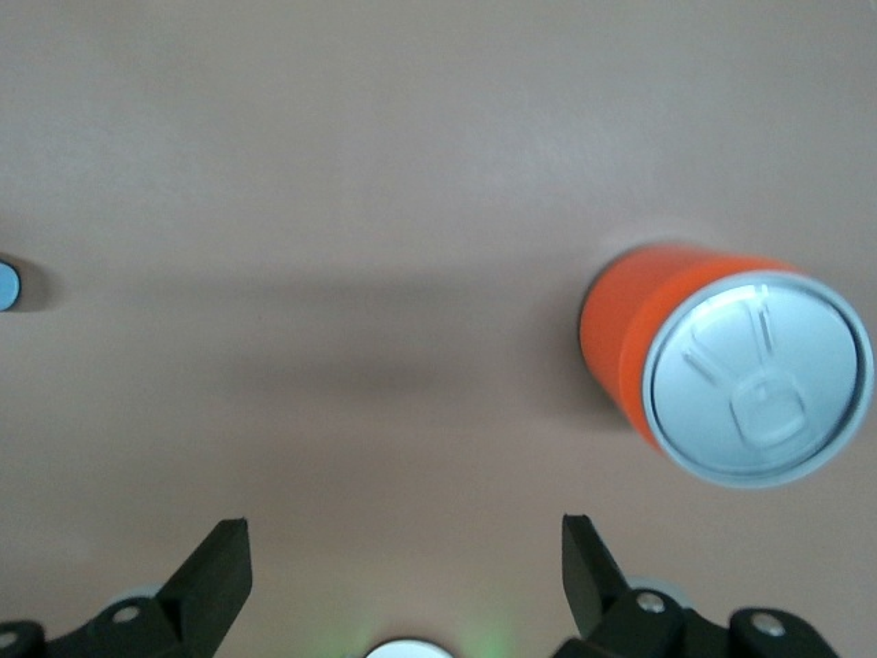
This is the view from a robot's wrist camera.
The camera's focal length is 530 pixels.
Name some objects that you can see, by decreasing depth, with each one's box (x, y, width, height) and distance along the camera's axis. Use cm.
- blue round object: [0, 262, 21, 49], 59.1 cm
- orange soda can: [580, 244, 294, 244], 38.0 cm

